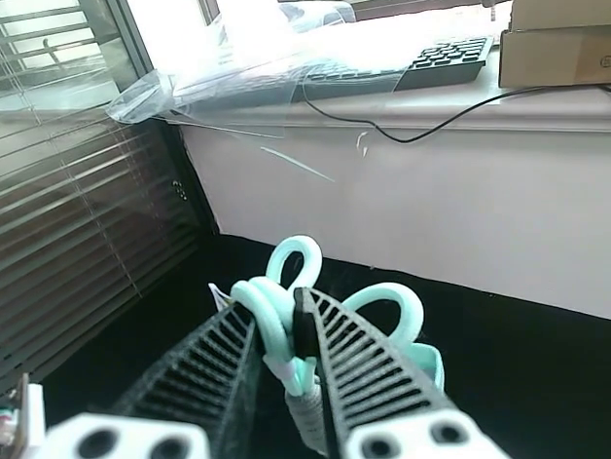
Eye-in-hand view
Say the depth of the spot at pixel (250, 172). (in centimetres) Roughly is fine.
Around 71 cm
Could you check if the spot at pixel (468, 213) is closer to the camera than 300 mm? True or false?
False
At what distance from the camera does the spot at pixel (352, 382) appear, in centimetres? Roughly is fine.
Around 9 cm
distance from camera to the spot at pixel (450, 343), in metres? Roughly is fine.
Around 0.54 m
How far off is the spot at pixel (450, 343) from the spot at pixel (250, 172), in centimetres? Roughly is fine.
Around 40 cm
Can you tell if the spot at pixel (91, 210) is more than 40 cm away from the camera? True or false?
True
